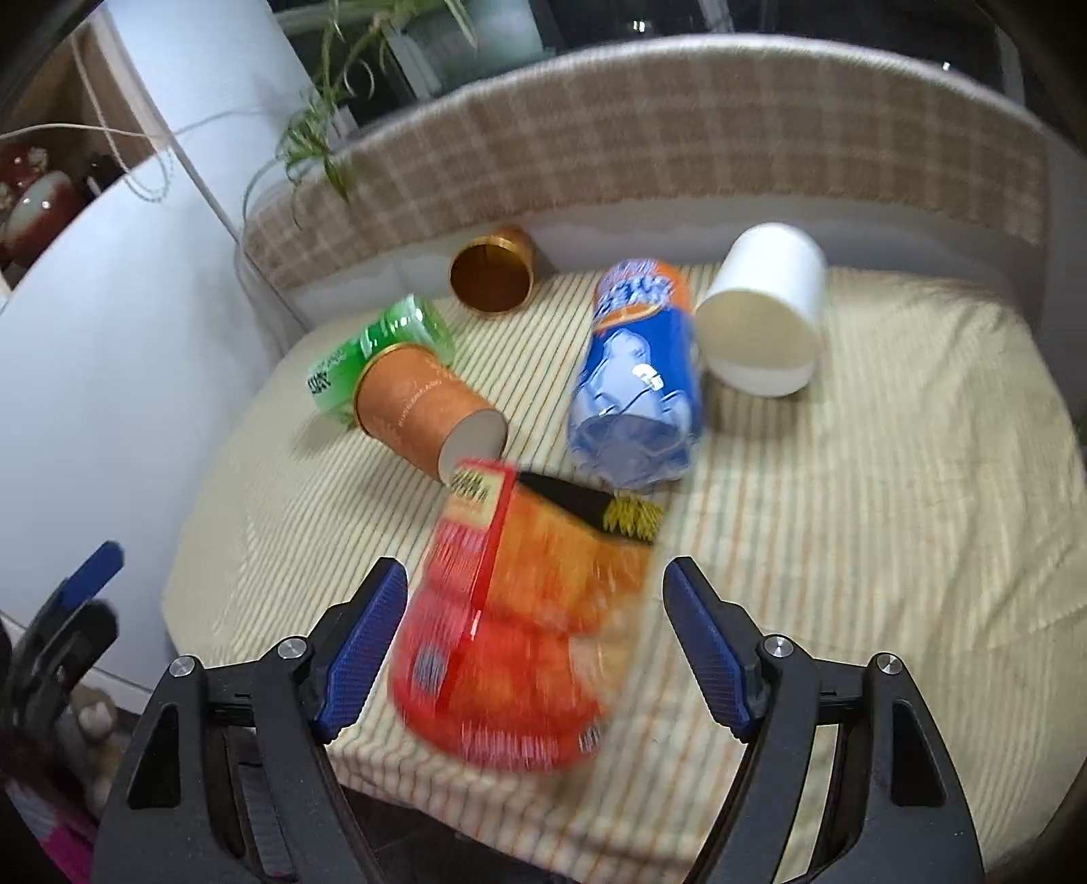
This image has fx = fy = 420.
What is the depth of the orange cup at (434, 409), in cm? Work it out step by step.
Real span ≈ 5.6 cm
Endpoints: (397, 453), (460, 380)
Span in pixels = sqrt((460 - 397)^2 + (453 - 380)^2) = 96 px
Depth = focal length * real span / span in pixels = 420 * 5.6 / 96 = 24.5 cm
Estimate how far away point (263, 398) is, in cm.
45.5
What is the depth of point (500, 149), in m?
0.28
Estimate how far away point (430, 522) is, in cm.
24.6
